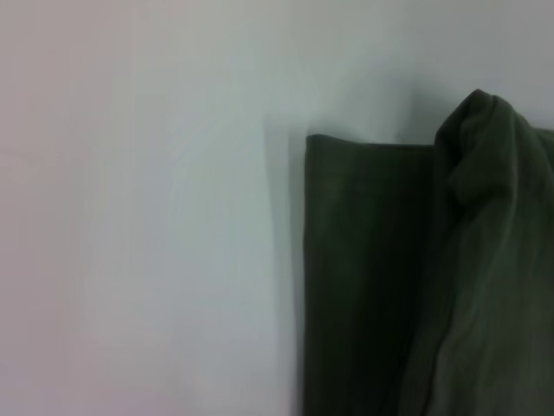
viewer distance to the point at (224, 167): 7 in
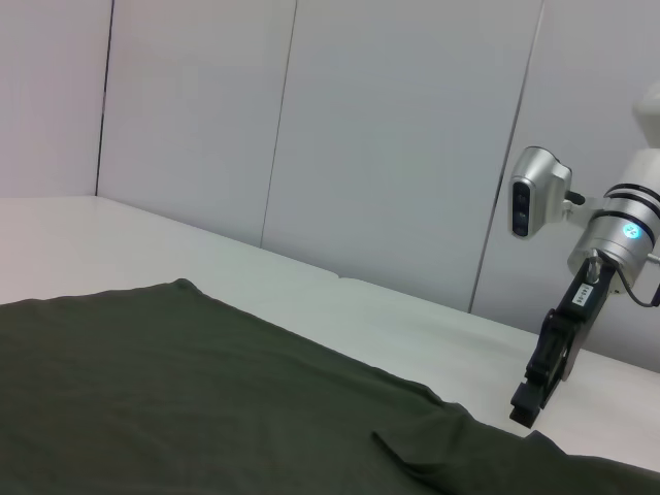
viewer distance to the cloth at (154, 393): 20 in
